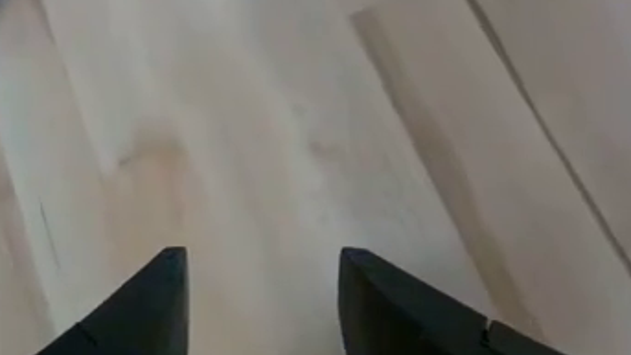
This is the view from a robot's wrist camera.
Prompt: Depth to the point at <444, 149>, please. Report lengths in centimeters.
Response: Roughly 24.7cm from the viewpoint.

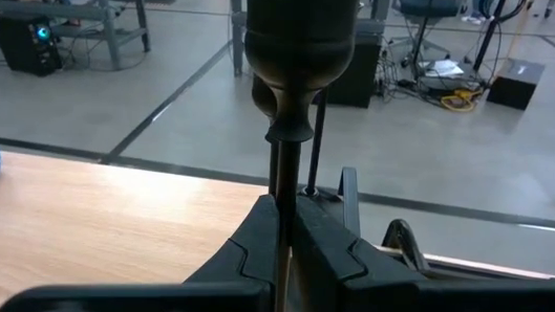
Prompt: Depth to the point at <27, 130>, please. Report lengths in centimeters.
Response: Roughly 217.0cm from the viewpoint.

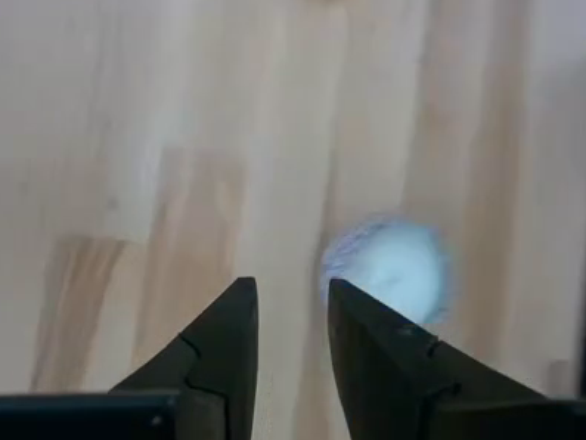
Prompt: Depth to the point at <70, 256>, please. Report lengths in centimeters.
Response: Roughly 21.6cm from the viewpoint.

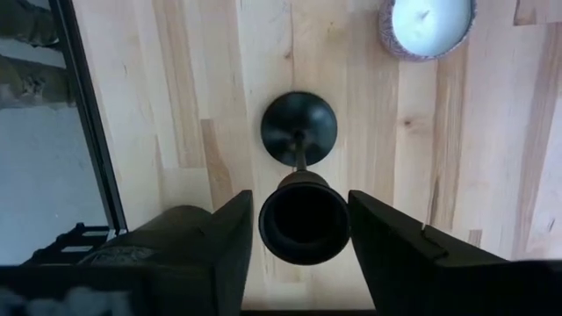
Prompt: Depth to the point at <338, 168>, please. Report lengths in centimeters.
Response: Roughly 27.4cm from the viewpoint.

